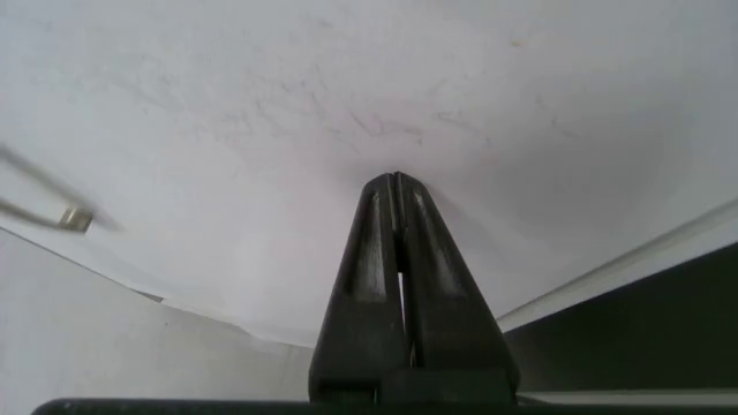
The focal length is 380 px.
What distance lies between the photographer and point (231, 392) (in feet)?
2.43

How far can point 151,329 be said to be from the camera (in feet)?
2.56
